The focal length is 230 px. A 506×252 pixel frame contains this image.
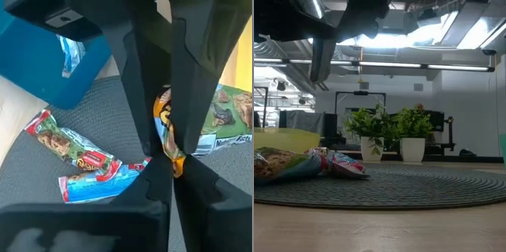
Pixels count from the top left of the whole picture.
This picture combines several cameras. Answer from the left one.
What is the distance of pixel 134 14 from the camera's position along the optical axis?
93 millimetres

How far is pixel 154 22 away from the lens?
4.11 inches

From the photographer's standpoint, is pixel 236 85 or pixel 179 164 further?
pixel 236 85

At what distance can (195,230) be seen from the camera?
68 millimetres

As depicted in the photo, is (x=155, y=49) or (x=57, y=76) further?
(x=57, y=76)

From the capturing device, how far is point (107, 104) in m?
0.319

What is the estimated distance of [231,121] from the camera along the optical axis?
4.11 inches

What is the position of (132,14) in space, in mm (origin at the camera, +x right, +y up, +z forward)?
(3, 45, 92)

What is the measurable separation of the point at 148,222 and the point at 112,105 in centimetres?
28.5

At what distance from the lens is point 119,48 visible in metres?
0.094

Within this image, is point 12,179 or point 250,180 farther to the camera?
point 12,179

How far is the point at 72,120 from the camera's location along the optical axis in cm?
31.9

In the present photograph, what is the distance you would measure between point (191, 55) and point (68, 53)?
0.881ft

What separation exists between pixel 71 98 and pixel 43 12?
0.564 feet

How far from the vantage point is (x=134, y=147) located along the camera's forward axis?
0.303 metres

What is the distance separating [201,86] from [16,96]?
31.3 cm

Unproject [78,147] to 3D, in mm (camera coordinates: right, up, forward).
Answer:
(-57, -26, 288)
